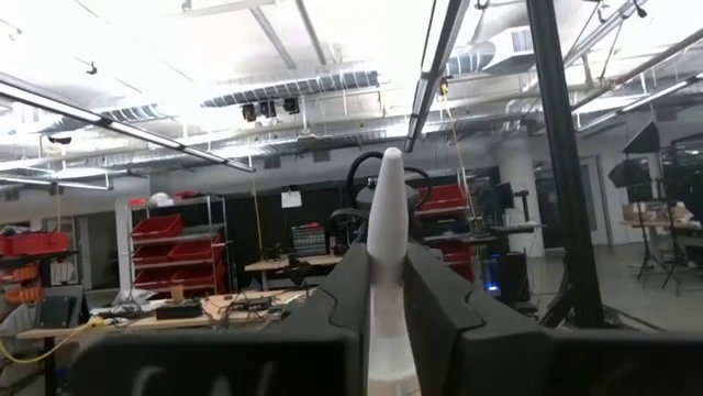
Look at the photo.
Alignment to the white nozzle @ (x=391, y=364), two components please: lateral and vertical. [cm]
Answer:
right by 0.1 and down by 2.8
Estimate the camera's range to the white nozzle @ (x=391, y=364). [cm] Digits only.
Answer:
10.8
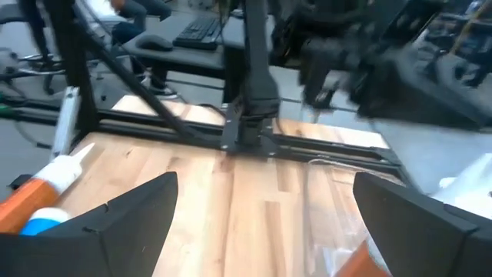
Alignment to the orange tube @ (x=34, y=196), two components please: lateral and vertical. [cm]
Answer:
left by 32.3 and down by 15.2
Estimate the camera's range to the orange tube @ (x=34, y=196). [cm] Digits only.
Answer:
36.7
